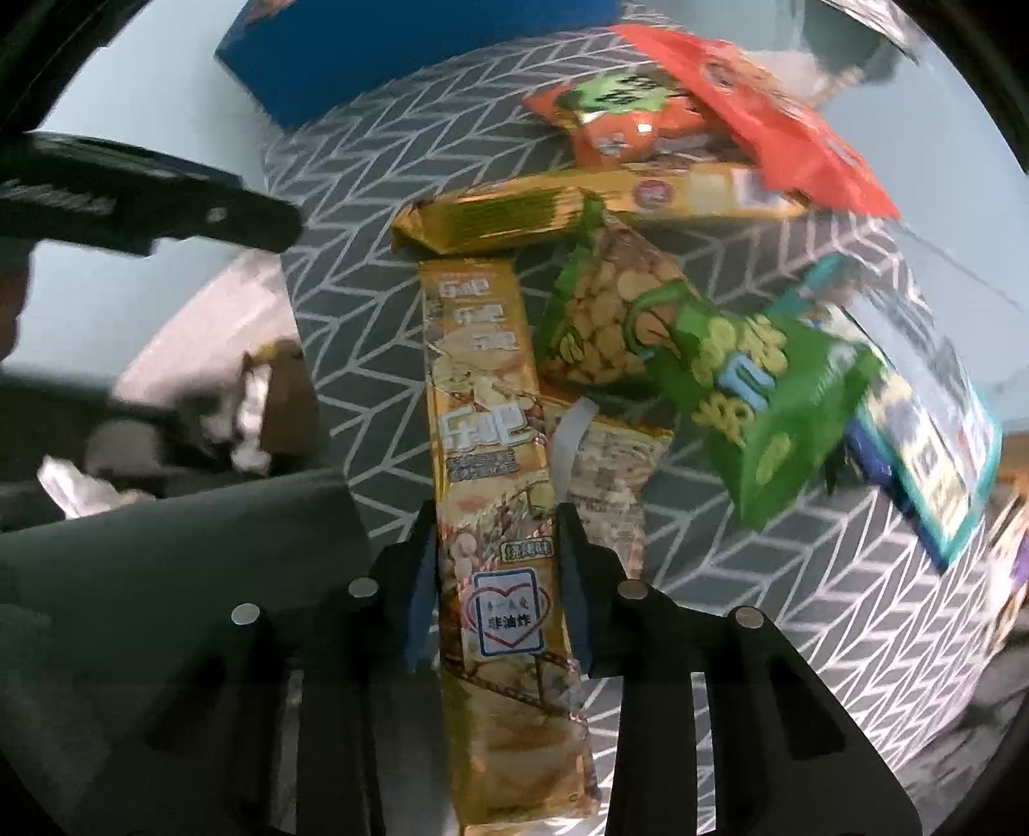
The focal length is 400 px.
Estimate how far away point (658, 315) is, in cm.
11.9
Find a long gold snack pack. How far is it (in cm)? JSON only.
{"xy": [516, 726], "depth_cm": 8.0}
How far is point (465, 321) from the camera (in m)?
0.14
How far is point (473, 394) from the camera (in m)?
0.13
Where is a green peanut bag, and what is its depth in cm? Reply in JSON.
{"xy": [777, 390], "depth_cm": 10.4}
